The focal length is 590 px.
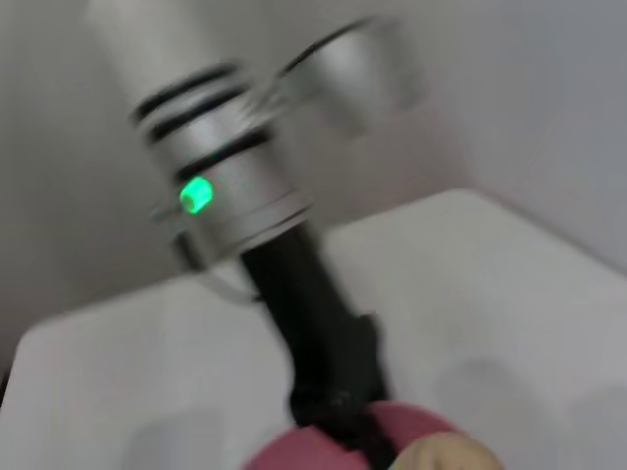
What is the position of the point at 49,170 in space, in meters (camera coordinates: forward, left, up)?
(0.824, 0.372, 0.090)

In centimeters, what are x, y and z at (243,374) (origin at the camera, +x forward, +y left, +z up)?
(53.1, 6.9, -12.4)

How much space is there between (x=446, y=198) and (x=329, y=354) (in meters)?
0.467

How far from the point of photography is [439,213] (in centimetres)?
72.8

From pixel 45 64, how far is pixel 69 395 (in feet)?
1.419

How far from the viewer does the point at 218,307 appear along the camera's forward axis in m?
0.644

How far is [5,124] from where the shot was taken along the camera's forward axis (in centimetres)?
78.7

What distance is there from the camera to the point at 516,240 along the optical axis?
2.076 feet

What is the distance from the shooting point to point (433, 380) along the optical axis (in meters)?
0.471

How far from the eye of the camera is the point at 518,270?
0.581m

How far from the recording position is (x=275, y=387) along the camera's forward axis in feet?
1.660

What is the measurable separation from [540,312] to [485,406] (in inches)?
4.80

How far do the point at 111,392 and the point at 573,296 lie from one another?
428 millimetres

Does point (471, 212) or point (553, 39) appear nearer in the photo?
point (553, 39)

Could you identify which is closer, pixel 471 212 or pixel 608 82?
pixel 608 82

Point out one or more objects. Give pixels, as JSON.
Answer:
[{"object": "pastry", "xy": [446, 454]}]

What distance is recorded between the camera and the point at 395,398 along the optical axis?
464 mm
